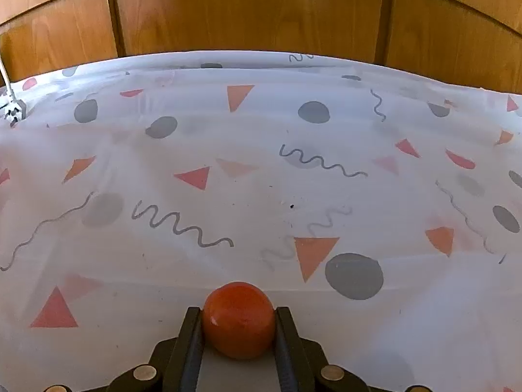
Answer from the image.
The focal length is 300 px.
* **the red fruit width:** 2.7 cm
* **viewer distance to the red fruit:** 10.4 cm
